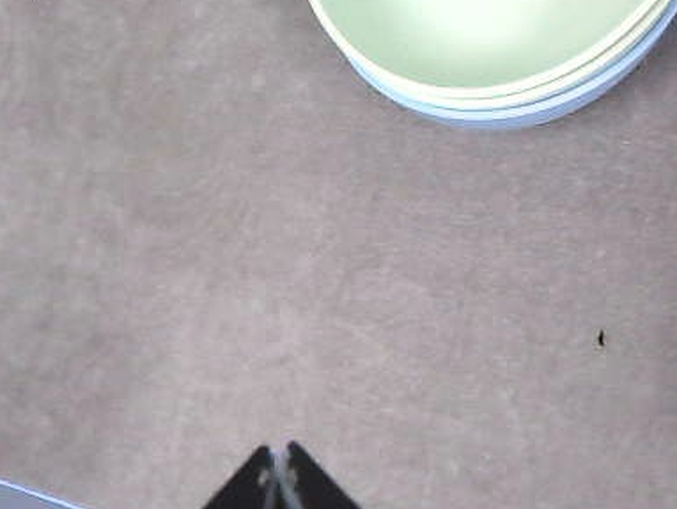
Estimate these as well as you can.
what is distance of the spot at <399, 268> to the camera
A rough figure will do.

349 mm

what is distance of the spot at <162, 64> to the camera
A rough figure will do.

407 mm

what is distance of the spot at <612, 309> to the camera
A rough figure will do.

320 mm

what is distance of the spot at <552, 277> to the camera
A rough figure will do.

329 mm

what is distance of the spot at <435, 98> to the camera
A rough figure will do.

293 mm

